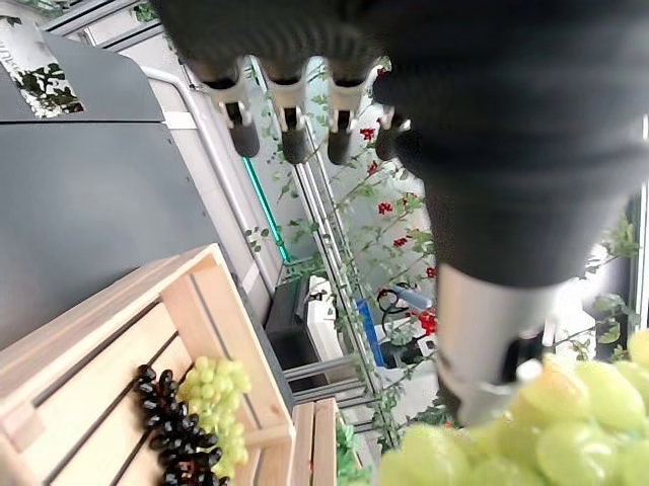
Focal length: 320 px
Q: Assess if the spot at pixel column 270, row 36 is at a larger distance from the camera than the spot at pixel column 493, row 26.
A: Yes.
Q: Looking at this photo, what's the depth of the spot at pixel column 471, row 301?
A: 2.7 in.
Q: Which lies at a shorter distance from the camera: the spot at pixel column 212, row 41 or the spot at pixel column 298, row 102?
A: The spot at pixel column 212, row 41.
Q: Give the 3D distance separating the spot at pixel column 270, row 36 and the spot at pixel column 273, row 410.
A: 22.2 in.
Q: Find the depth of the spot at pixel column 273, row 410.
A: 21.2 in.
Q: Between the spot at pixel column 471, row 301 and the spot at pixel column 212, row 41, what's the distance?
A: 3.3 in.
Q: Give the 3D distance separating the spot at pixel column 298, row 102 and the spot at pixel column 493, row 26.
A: 5.2 in.
